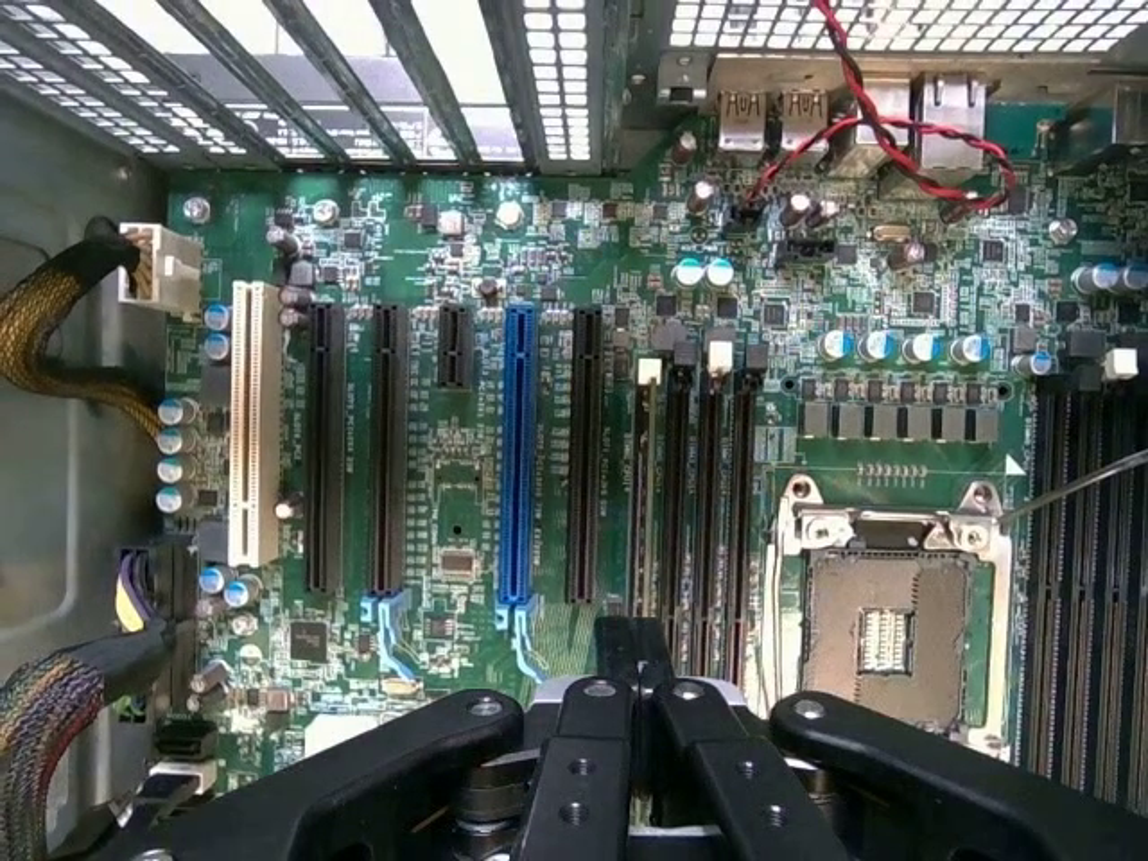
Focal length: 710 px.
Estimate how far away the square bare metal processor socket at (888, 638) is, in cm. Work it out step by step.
Actual size ≈ 4.8 cm
Edge pixels: (808, 633), (963, 643)
Apparent size = sqrt((963 - 808)^2 + (643 - 633)^2) = 155 px
Depth = focal length * actual size / apparent size = 710 * 4.8 / 155 = 22.0 cm
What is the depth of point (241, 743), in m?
0.229
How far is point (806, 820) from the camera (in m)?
0.075
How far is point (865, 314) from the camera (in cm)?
21.9
